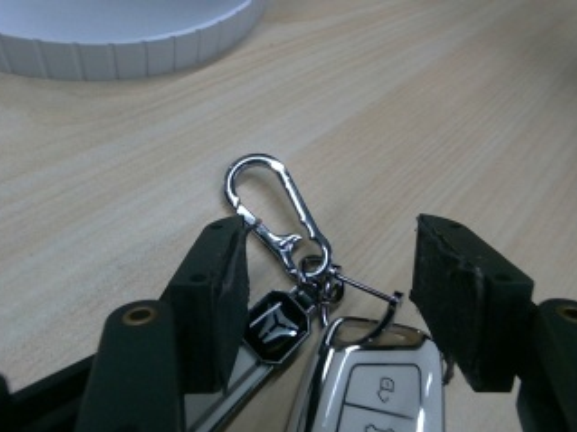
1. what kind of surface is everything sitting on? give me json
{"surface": "light wood-grain tabletop"}
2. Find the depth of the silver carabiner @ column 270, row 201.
12.9 centimeters or so.
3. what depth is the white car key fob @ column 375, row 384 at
9.6 centimeters, roughly.
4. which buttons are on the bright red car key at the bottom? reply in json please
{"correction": "the car key isn't red, it's white or pale with shiny silver trim", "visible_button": "one with a padlock symbol"}
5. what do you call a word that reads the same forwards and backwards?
a palindrome
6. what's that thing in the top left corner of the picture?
it's part of a round, pale object with a ridged rim, like a lid or a shallow dish.
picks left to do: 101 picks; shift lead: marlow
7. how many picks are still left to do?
101 picks
